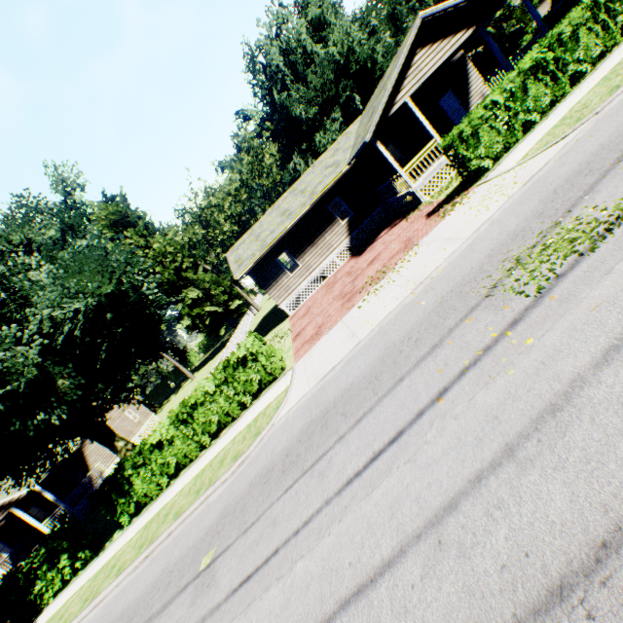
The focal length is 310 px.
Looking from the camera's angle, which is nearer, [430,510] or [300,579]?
[430,510]

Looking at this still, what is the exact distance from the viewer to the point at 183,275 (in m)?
42.5

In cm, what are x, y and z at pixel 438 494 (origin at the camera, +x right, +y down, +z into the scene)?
(158, 226, 387)

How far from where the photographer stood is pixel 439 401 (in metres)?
5.02

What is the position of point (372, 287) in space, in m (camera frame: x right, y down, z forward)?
(2.44, -0.96, 12.49)

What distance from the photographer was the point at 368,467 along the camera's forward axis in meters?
5.12

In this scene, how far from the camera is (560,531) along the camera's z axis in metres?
2.75

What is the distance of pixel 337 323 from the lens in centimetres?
1240

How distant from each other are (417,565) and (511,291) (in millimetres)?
4617

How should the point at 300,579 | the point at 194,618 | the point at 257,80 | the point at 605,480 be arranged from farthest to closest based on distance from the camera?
the point at 257,80
the point at 194,618
the point at 300,579
the point at 605,480

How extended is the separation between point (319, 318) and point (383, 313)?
237 inches

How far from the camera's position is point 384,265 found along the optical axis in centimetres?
1366

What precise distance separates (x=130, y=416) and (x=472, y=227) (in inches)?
1669

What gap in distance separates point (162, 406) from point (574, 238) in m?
58.4

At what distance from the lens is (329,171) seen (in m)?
21.1

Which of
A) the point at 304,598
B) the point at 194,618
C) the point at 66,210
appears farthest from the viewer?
the point at 66,210

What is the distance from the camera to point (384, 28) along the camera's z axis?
161 ft

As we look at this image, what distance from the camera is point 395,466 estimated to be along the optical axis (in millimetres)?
4707

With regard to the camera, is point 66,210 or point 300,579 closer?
point 300,579

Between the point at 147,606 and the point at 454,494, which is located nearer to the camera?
the point at 454,494

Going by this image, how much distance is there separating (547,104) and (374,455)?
14885mm

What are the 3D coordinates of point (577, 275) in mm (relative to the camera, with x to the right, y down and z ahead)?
(4110, -548, 4809)

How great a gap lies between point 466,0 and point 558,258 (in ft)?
55.6
